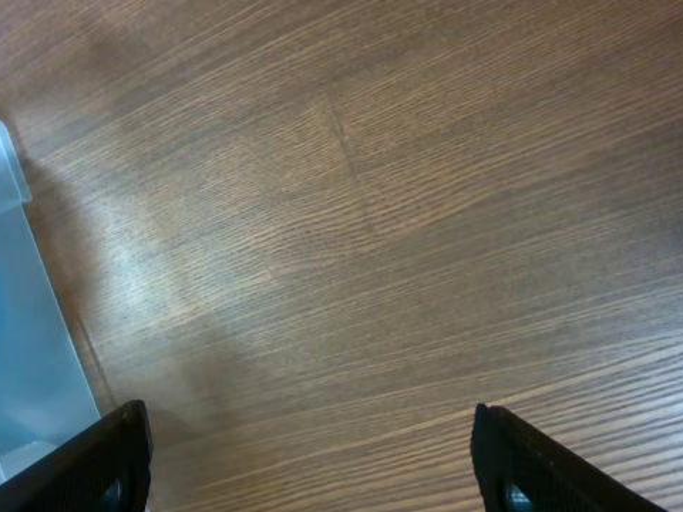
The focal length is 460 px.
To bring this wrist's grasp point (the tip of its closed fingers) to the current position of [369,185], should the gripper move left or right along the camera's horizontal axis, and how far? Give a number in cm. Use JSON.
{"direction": "right", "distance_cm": 2.1}

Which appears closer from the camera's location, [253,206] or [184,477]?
[253,206]

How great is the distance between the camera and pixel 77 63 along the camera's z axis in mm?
317

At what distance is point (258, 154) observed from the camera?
0.994 ft

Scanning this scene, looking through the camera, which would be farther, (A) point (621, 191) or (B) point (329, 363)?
(B) point (329, 363)

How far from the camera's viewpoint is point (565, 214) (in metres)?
0.277

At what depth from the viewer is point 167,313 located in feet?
1.070

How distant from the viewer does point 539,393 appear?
290 millimetres

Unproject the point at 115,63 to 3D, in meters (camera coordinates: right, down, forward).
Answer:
(-0.157, -0.134, 0.312)

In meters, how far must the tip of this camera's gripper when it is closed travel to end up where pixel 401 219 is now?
0.210

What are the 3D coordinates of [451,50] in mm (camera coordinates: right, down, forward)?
(66, -123, 277)

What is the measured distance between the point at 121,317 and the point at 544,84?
32.1cm

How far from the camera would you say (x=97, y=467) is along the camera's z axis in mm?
70

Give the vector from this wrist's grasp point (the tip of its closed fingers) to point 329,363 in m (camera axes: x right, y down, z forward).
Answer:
(-0.004, 0.037, 0.215)

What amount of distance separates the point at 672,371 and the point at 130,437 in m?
0.305

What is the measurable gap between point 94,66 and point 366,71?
0.631ft

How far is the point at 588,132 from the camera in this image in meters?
0.270

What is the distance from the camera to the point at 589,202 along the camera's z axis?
0.274 metres

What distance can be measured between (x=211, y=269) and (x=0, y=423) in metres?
0.146

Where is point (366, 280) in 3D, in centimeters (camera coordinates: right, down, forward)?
(1.6, 1.6, 30.0)

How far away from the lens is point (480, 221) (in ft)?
0.934

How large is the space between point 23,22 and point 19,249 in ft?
0.543

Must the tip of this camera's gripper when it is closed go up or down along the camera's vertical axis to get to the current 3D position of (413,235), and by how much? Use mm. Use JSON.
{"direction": "up", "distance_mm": 47}

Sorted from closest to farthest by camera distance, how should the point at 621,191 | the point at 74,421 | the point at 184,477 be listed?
1. the point at 621,191
2. the point at 74,421
3. the point at 184,477

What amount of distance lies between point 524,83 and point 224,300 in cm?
23.4

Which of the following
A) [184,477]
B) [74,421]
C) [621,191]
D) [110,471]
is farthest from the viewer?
[184,477]

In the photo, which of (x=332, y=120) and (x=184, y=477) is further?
(x=184, y=477)
